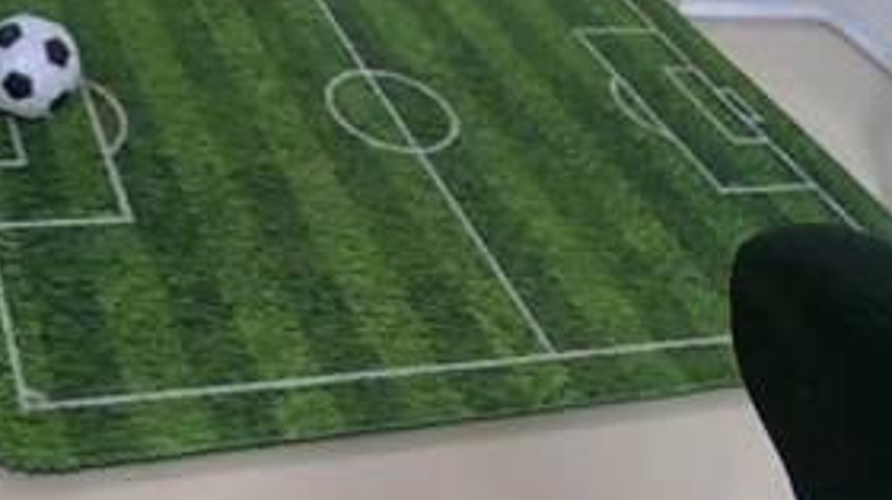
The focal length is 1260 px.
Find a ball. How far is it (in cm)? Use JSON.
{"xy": [33, 68], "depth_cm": 27.4}
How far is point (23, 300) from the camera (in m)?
0.23
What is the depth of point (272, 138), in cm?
29.1
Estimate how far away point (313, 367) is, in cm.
23.2
